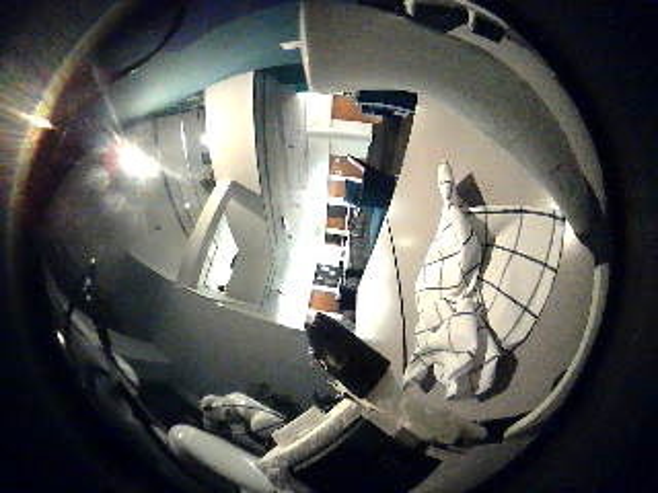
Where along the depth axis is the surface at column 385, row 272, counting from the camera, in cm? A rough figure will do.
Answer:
71 cm.
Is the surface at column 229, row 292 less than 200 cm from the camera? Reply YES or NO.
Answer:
NO.
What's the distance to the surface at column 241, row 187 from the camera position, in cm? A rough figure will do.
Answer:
328 cm.
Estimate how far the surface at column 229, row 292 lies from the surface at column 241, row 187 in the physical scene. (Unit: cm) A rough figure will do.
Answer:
265 cm.
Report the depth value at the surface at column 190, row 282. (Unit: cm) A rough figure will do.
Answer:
216 cm.
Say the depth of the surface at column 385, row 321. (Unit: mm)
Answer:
573 mm.
